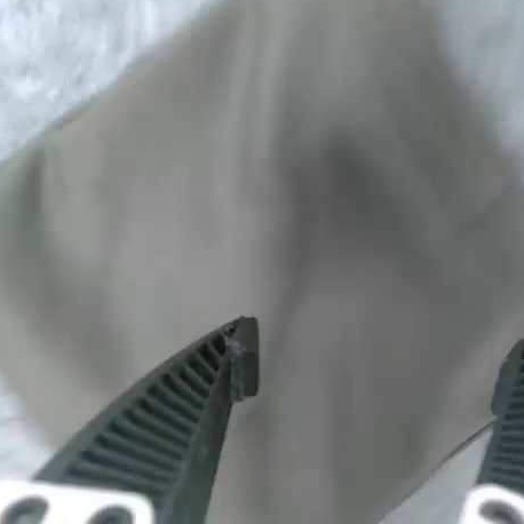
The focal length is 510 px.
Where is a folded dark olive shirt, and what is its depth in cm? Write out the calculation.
Position in the image: (294, 169)
Edge pixels: (51, 439), (490, 122)
Apparent span = sqrt((490 - 51)^2 + (439 - 122)^2) = 541 px
Physical span: about 18.2 cm
Depth = focal length * physical span / apparent span = 510 * 18.2 / 541 = 17.2 cm
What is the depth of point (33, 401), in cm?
17.4
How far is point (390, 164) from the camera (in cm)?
17.1
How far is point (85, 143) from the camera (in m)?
0.165
